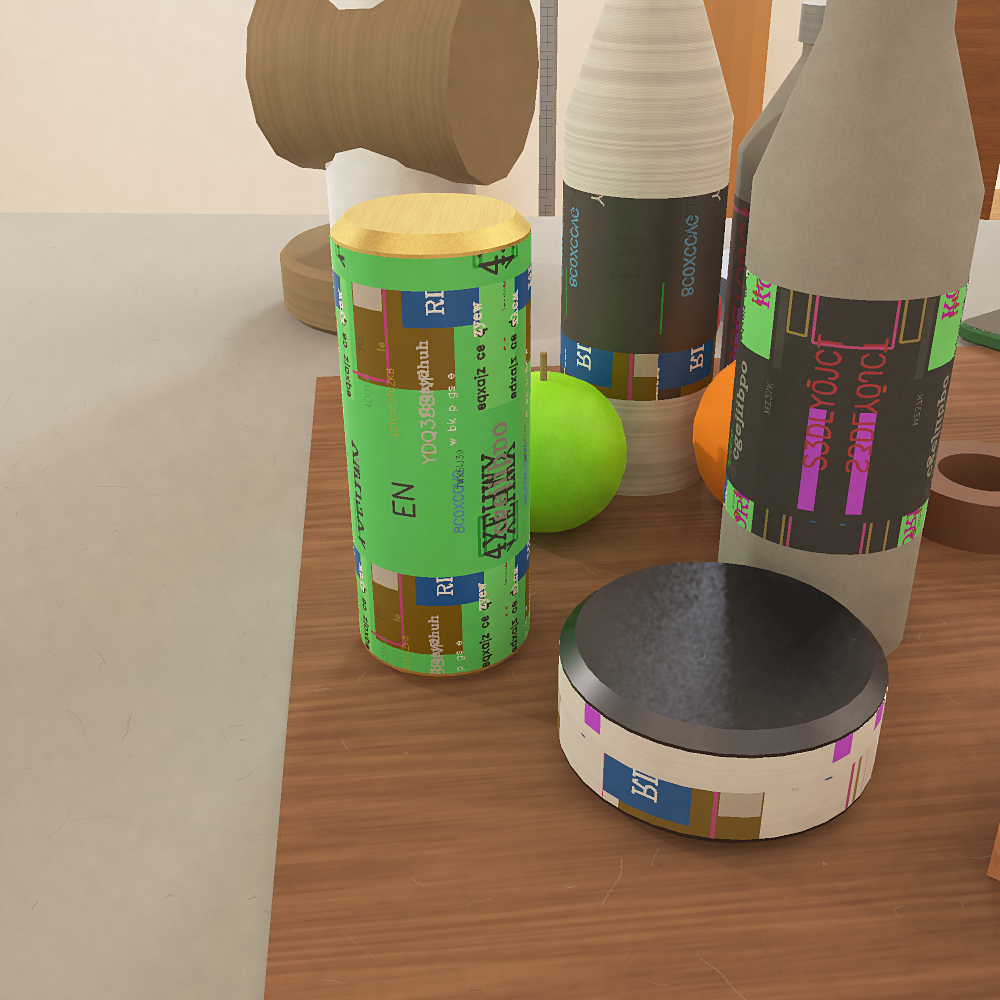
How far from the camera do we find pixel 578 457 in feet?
1.288

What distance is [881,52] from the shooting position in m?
0.281

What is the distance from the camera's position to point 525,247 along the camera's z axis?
0.980ft

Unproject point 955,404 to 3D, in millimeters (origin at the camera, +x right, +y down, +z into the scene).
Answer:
(208, -44, 528)

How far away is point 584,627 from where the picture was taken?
307 millimetres

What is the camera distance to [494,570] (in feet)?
1.081

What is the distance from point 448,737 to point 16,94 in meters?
3.266

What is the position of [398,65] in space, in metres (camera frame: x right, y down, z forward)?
(-0.049, -0.209, 0.555)

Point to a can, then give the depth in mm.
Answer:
(720, 701), 278 mm

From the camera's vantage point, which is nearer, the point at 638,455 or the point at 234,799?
the point at 234,799

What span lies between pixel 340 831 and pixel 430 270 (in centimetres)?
14.1

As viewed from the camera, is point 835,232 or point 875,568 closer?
point 835,232

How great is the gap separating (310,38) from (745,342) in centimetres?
34.7

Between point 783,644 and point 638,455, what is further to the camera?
point 638,455

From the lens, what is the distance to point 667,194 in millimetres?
397

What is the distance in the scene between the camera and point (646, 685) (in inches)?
11.19

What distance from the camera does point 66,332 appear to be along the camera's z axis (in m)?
0.629

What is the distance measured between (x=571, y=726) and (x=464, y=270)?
0.119 metres
